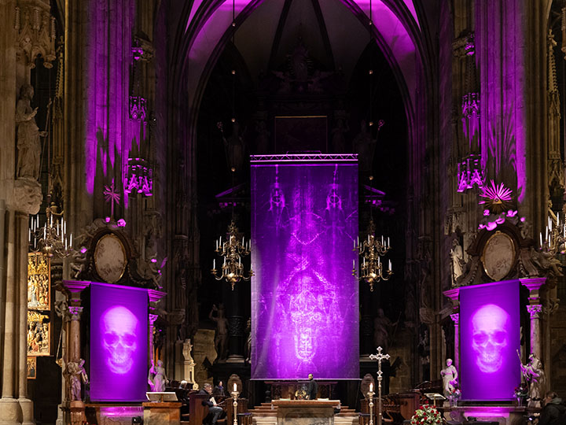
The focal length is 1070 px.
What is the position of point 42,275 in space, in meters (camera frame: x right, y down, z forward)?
(-6.50, 1.69, 28.89)

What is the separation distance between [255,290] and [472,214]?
35.0ft

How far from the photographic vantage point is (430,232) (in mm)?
36002

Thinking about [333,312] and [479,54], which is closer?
[479,54]

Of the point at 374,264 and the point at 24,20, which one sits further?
the point at 374,264

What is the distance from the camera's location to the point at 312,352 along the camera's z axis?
3613 cm

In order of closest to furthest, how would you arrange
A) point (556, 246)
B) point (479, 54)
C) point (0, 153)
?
1. point (0, 153)
2. point (556, 246)
3. point (479, 54)

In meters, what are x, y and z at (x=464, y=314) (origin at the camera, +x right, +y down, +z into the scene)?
(4.33, 2.43, 25.58)

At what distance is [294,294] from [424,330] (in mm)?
4655

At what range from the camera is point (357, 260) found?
37.2 m

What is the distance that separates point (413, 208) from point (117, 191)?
1660 cm

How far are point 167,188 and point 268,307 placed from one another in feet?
17.5

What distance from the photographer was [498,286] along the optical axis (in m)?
24.2

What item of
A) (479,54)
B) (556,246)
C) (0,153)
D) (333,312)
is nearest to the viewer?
(0,153)

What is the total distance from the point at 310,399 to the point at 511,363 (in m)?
7.52

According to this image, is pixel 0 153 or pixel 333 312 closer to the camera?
pixel 0 153

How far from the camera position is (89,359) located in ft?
78.1

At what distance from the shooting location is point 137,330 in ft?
84.7

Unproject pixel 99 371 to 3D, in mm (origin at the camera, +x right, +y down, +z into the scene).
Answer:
(-4109, 3546, 23983)

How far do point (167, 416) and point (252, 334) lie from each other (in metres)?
14.8

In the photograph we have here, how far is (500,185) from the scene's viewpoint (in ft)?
80.7

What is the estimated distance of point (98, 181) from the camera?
2492 cm

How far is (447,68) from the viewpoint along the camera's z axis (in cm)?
3306
